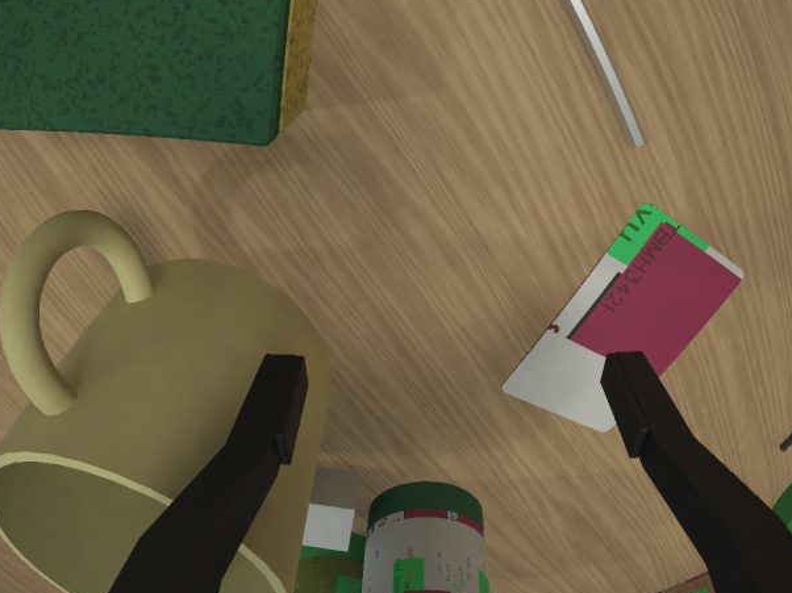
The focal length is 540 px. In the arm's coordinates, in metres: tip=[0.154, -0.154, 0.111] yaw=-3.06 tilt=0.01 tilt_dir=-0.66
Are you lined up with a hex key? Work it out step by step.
Hex key: at (594, 50)
Spot straight below the gripper: (449, 270)
Gap right in the image ≈ 0.039 m
Gap up in the image ≈ 0.071 m
Image right, in the arm's axes = (cos(yaw), sin(yaw)) = (cos(-3.06), sin(-3.06)) = (-0.997, -0.082)
Image up, in the arm's axes = (-sin(yaw), cos(yaw)) = (0.082, -0.997)
Move = gap right × image right + gap up × image up = 0.039 × (-0.997, -0.082) + 0.071 × (0.082, -0.997) = (-0.033, -0.074) m
Goal = tip + move = (0.154, -0.154) + (-0.033, -0.074) = (0.121, -0.228) m
Length of the move = √((-0.033)² + (-0.074)²) = 0.081 m
Lined up (within 0.02 m)? 0.081 ≥ 0.02, so no
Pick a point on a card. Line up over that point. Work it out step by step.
Card: at (625, 312)
Spot straight below the gripper: (449, 270)
Gap right in the image ≈ 0.063 m
Gap up in the image ≈ -0.016 m
Image right, in the arm's axes = (cos(yaw), sin(yaw)) = (cos(-3.06), sin(-3.06)) = (-0.997, -0.082)
Image up, in the arm's axes = (-sin(yaw), cos(yaw)) = (0.082, -0.997)
Move = gap right × image right + gap up × image up = 0.063 × (-0.997, -0.082) + (-0.016) × (0.082, -0.997) = (-0.064, 0.011) m
Goal = tip + move = (0.154, -0.154) + (-0.064, 0.011) = (0.090, -0.143) m
Length of the move = √((-0.064)² + 0.011²) = 0.065 m
Lined up already (within 0.02 m)? 0.065 ≥ 0.02, so no
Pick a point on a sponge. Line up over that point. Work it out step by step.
Sponge: at (142, 51)
Spot straight below the gripper: (449, 270)
Gap right in the image ≈ -0.070 m
Gap up in the image ≈ 0.076 m
Image right, in the arm's axes = (cos(yaw), sin(yaw)) = (cos(-3.06), sin(-3.06)) = (-0.997, -0.082)
Image up, in the arm's axes = (-sin(yaw), cos(yaw)) = (0.082, -0.997)
Move = gap right × image right + gap up × image up = -0.070 × (-0.997, -0.082) + 0.076 × (0.082, -0.997) = (0.076, -0.070) m
Goal = tip + move = (0.154, -0.154) + (0.076, -0.070) = (0.230, -0.224) m
Length of the move = √(0.076² + (-0.070)²) = 0.103 m
Lined up already (within 0.02 m)? 0.103 ≥ 0.02, so no
